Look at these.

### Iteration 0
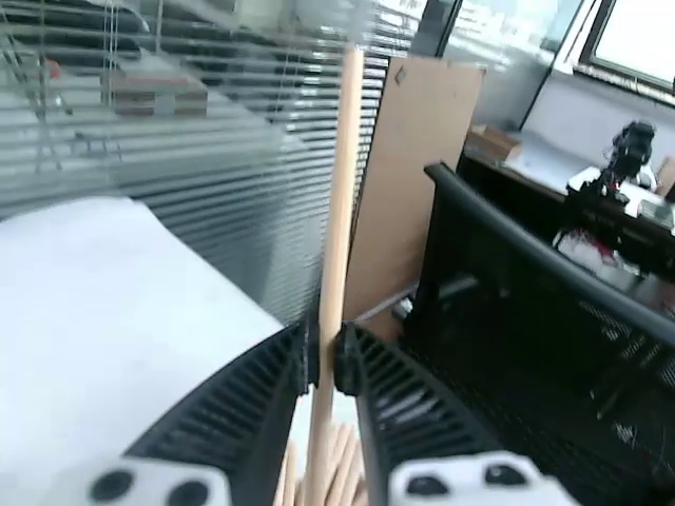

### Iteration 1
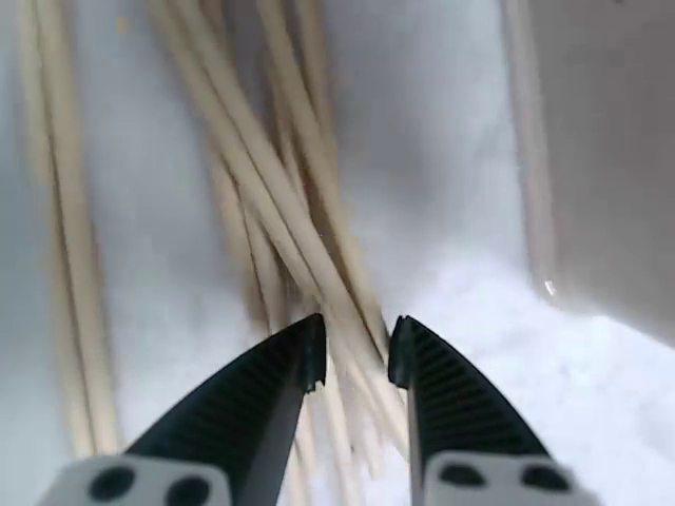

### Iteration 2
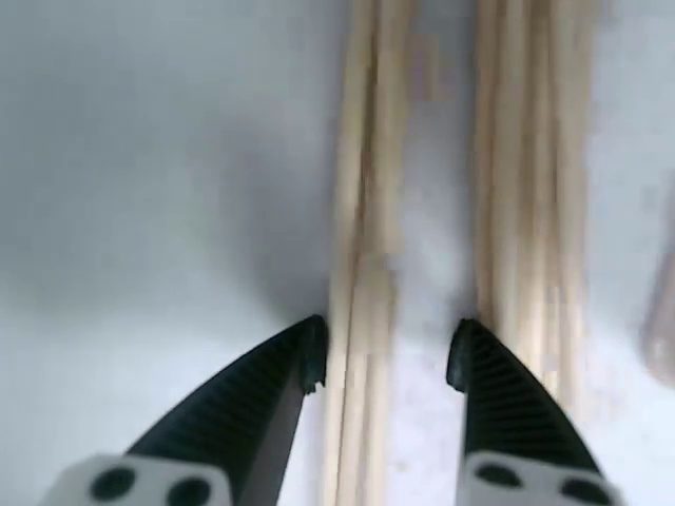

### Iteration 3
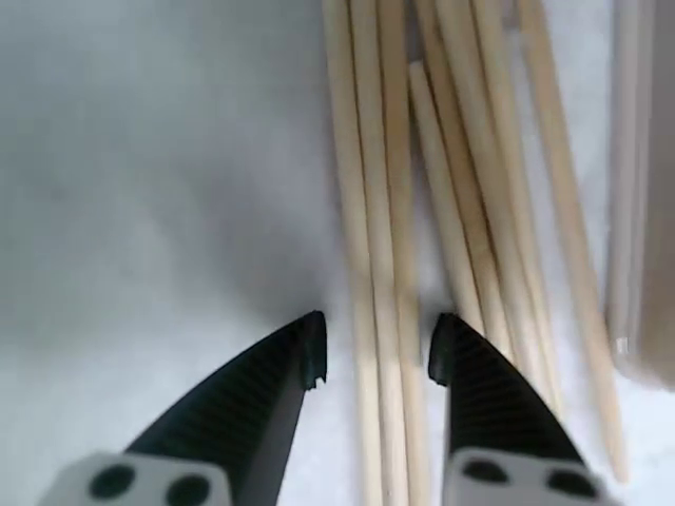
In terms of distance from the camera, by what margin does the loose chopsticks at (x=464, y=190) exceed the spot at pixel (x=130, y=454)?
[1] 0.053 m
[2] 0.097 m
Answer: [1] 0.053 m
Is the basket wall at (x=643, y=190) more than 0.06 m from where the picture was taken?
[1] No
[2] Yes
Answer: [2] Yes
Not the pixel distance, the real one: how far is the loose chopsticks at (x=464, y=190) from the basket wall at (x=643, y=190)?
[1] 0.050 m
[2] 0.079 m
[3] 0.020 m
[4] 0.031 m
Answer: [1] 0.050 m
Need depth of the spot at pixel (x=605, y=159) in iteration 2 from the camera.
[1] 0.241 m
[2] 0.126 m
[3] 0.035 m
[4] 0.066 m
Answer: [2] 0.126 m
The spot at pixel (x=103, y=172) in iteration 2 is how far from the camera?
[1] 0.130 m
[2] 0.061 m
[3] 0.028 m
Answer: [1] 0.130 m
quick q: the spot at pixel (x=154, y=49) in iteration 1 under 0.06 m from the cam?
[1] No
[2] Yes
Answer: [1] No
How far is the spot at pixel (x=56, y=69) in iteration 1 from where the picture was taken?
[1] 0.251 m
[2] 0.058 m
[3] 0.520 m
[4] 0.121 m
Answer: [4] 0.121 m
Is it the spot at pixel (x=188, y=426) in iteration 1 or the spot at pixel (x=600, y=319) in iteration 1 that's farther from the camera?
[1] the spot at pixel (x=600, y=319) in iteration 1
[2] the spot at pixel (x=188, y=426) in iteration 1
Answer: [1] the spot at pixel (x=600, y=319) in iteration 1
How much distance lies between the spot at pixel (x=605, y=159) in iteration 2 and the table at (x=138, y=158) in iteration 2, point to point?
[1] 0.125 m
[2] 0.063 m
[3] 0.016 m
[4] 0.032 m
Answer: [1] 0.125 m
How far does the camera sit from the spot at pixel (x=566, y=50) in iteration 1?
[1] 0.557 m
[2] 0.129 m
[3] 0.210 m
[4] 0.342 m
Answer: [2] 0.129 m
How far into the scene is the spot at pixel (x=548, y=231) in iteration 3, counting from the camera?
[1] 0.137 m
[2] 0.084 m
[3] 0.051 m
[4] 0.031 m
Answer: [1] 0.137 m
